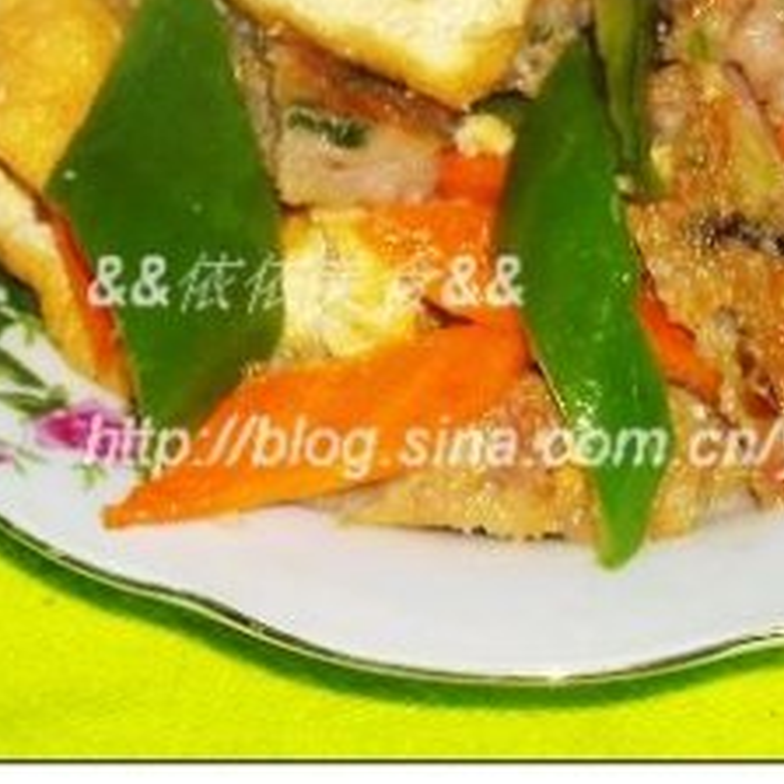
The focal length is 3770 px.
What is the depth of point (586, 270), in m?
0.491
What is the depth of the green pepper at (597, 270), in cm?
49.7
